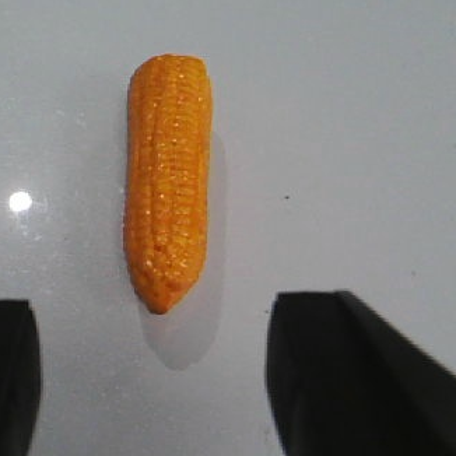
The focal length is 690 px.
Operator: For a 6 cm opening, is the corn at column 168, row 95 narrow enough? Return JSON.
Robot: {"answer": true}
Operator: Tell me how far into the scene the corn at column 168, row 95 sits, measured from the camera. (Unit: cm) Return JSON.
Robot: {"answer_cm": 33.6}
